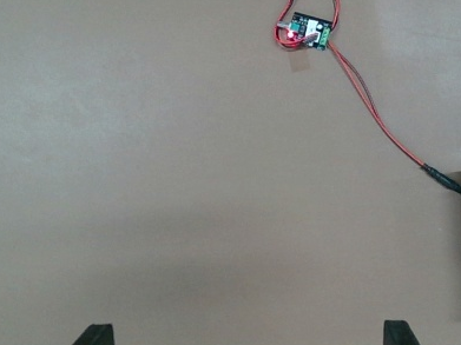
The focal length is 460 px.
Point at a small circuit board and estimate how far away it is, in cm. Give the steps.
Location: (304, 25)
Edges: (288, 25), (328, 37)
Span in pixels = sqrt((328 - 288)^2 + (37 - 25)^2) = 42 px
Real span: about 5.0 cm
Depth = focal length * real span / span in pixels = 460 * 5.0 / 42 = 54.8 cm
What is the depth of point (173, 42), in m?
0.583
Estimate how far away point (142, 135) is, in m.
0.597
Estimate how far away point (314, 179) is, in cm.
57.7
